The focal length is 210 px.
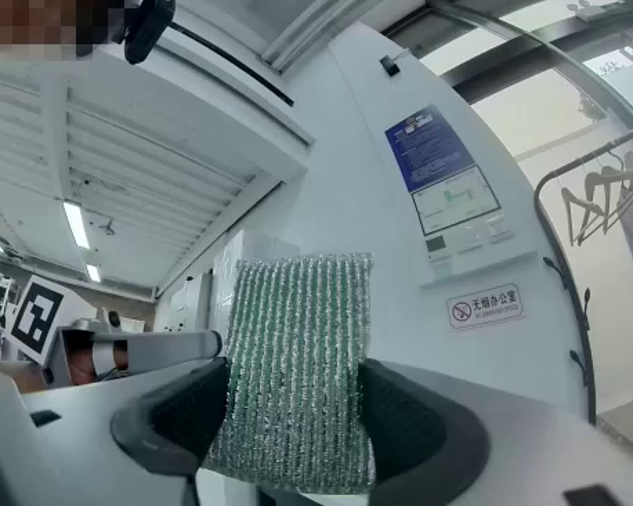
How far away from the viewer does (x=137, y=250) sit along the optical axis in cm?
266.6

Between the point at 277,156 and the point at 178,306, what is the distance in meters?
1.303

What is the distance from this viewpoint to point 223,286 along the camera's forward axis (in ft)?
3.153

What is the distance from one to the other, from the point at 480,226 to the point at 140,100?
6.037 ft

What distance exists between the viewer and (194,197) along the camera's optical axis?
1.982 metres

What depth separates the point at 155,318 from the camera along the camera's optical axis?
3.960 meters

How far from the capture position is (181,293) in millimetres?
1348

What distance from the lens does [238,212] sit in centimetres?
201.8

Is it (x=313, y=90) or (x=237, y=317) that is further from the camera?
(x=313, y=90)

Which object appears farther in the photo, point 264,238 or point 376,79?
point 376,79

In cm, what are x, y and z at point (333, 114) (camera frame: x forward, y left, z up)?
(150.4, -15.9, 110.8)

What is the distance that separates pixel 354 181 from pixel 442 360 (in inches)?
37.57

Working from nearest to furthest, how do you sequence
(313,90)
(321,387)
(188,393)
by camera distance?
(188,393)
(321,387)
(313,90)

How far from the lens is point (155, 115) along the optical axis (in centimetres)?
113.6

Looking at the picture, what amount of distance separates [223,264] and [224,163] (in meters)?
1.166

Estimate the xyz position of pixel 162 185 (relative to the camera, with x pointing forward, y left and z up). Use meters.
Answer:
(1.750, 1.562, 0.706)

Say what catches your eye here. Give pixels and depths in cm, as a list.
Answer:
- scrubber (301, 318): 9.4 cm

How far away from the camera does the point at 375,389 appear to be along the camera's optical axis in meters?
0.074
